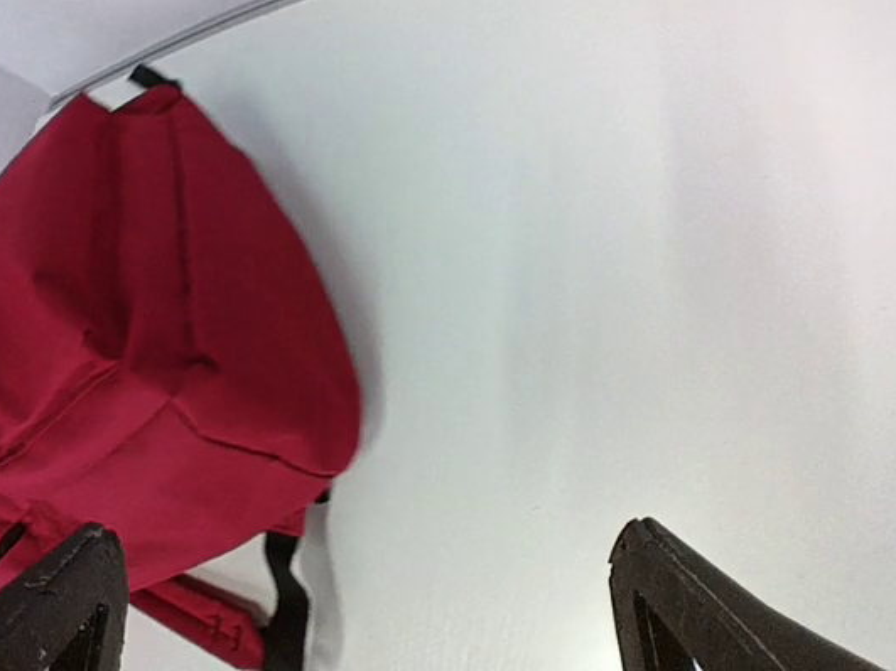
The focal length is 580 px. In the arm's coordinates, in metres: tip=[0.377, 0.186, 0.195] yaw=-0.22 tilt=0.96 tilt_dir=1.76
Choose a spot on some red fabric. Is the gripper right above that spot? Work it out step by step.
Red fabric: at (147, 380)
Going straight down, the gripper lands at: (580, 509)
Offset right in the image ≈ -0.157 m
Offset up in the image ≈ 0.058 m
Image right, in the arm's axes = (cos(yaw), sin(yaw)) = (cos(-0.22), sin(-0.22)) = (0.976, -0.218)
Image up, in the arm's axes = (-sin(yaw), cos(yaw)) = (0.218, 0.976)
Move = offset right × image right + offset up × image up = -0.157 × (0.976, -0.218) + 0.058 × (0.218, 0.976) = (-0.141, 0.091) m
New position = tip + move = (0.377, 0.186) + (-0.141, 0.091) = (0.236, 0.277) m
Length of the move = √((-0.141)² + 0.091²) = 0.168 m
Lined up (within 0.02 m)? 0.168 ≥ 0.02, so no
